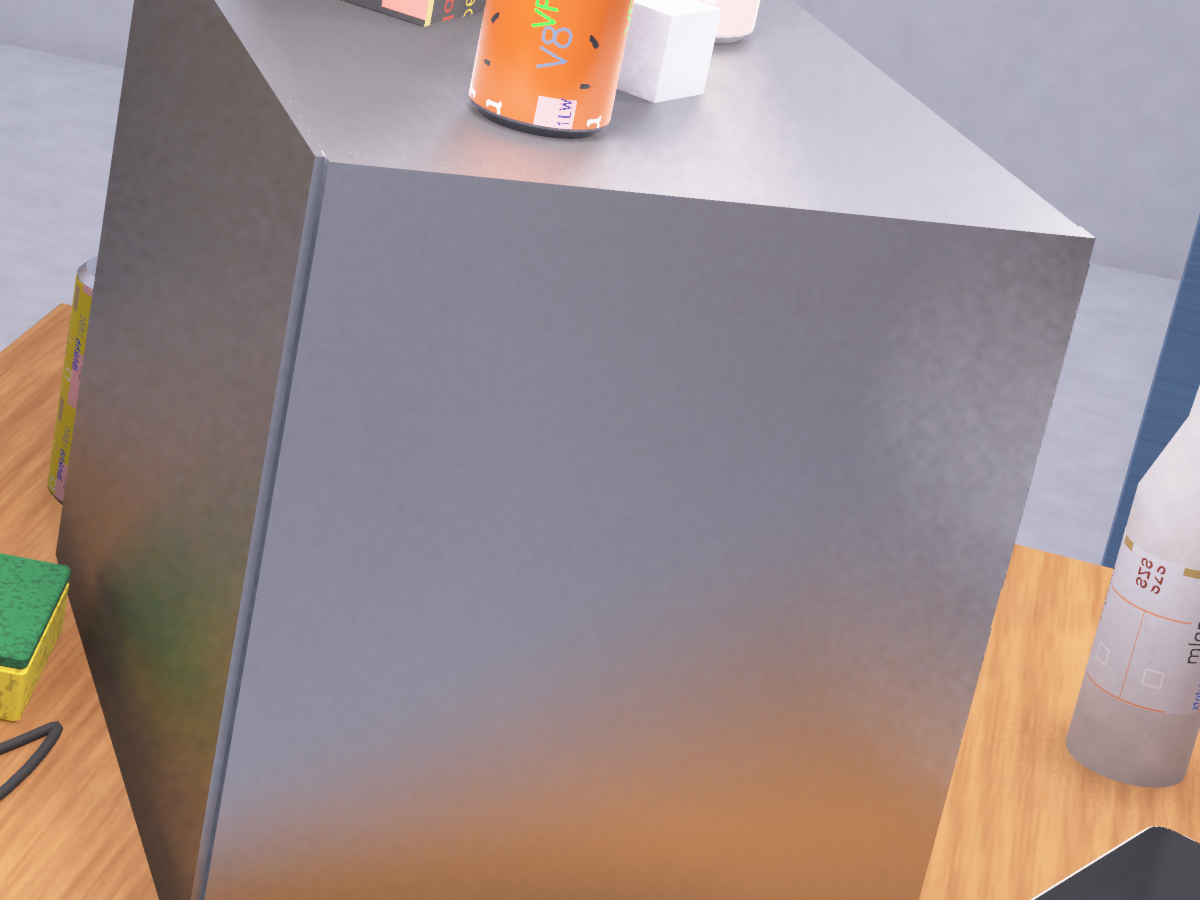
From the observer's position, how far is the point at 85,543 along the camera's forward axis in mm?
1367

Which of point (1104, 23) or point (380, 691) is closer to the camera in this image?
point (380, 691)

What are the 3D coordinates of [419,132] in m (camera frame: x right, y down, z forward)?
(-0.064, -0.113, 1.064)

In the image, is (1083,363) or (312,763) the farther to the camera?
(1083,363)

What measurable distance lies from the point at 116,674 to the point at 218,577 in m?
0.189

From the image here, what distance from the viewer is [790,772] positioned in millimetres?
1166

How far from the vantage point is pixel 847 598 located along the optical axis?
1.140 m

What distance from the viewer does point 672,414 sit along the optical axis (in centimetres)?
108.6

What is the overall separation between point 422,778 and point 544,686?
5.7 centimetres

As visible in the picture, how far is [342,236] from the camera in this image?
1020mm

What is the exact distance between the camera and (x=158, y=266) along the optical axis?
1251 mm

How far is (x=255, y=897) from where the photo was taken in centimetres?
111.8

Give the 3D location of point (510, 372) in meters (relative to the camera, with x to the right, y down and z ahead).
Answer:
(-0.032, -0.027, 1.060)

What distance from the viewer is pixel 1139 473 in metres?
3.374

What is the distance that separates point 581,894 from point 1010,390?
0.255 metres

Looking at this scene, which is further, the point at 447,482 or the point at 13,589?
the point at 13,589

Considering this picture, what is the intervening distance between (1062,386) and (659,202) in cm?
317.2

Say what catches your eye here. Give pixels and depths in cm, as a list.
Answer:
- cube [668,49]: 116.0 cm
